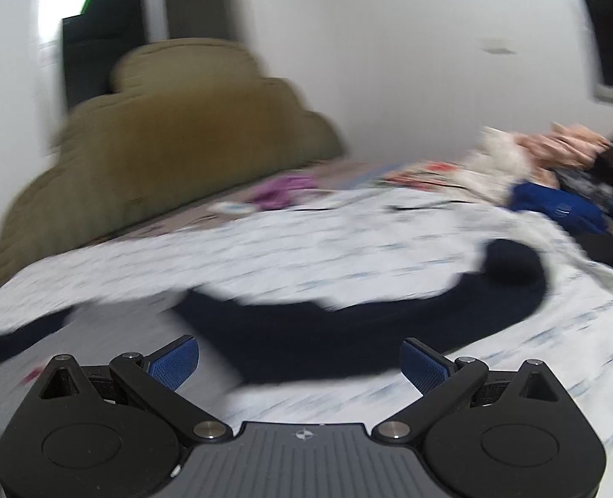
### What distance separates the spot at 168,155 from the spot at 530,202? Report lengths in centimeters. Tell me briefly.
122.4 centimetres

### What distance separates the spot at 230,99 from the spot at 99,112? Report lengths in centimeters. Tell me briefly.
62.8 centimetres

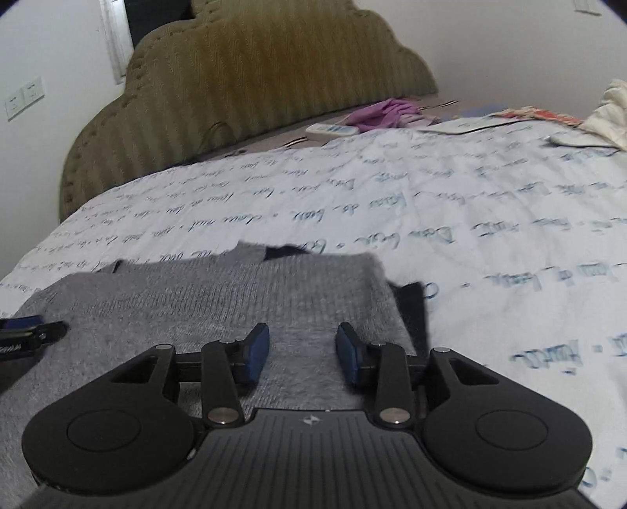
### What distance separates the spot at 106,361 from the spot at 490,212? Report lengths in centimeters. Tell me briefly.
31.4 centimetres

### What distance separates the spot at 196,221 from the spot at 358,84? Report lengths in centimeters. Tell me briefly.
124.3 centimetres

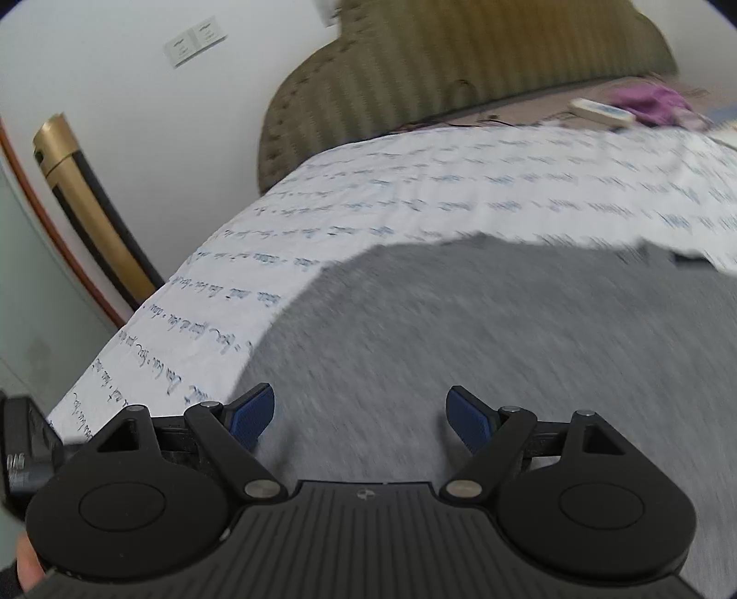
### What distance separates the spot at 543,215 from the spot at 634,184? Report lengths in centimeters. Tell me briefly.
14.0 centimetres

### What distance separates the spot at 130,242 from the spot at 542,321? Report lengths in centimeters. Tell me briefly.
94.0 centimetres

